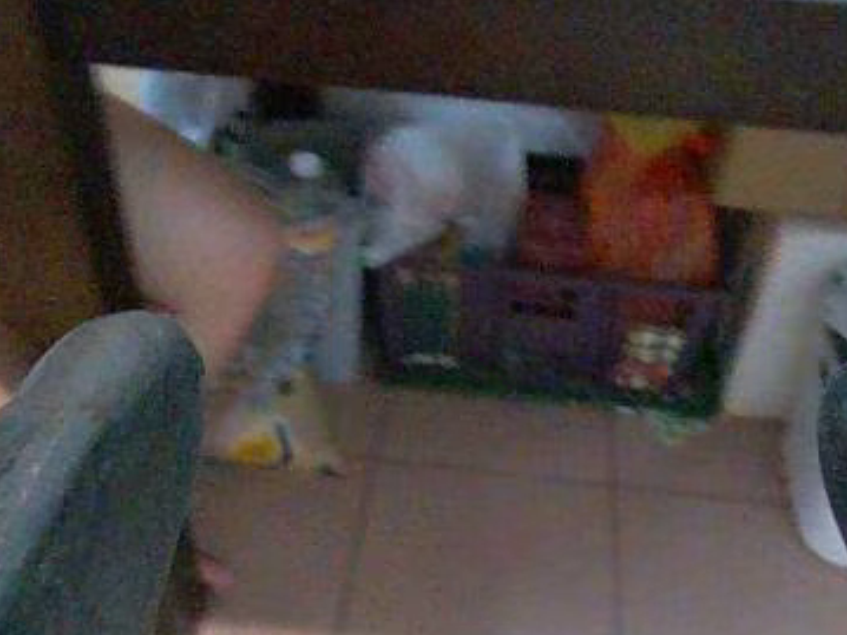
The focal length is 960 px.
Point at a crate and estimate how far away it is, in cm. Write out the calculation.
Pixel: (496, 329)
Edge pixels: (378, 315), (714, 352)
Apparent size = √((714 - 378)² + (352 - 315)²) = 338 px
Actual size ≈ 41.7 cm
Depth = focal length · actual size / apparent size = 960 · 41.7 / 338 = 118.4 cm
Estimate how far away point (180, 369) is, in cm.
9.3
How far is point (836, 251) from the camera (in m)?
1.021
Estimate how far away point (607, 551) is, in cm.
103.4
